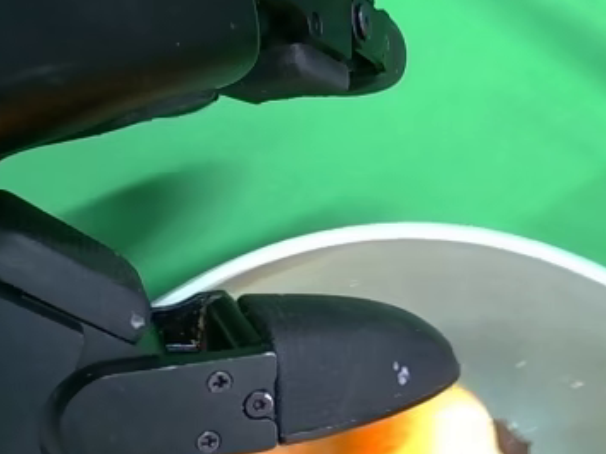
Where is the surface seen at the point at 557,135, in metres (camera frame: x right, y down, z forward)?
(0.110, -0.039, 0.296)

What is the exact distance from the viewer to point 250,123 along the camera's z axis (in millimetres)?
261

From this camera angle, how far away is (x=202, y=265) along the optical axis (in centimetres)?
23.1

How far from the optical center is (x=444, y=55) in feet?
0.986

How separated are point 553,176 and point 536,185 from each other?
0.034 feet

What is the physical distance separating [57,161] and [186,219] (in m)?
0.050

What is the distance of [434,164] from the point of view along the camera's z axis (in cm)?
27.3

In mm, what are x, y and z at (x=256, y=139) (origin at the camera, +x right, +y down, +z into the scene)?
(-18, -33, 258)

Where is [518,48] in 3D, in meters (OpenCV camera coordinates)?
(0.098, -0.081, 0.314)

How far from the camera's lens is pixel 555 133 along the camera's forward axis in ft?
0.973

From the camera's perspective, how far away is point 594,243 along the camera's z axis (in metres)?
0.276

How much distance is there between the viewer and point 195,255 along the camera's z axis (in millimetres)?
232

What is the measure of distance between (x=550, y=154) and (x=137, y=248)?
178 millimetres

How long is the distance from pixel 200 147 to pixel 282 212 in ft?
0.129

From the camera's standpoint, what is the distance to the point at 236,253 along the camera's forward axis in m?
0.235

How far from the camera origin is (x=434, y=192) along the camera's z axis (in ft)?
0.877
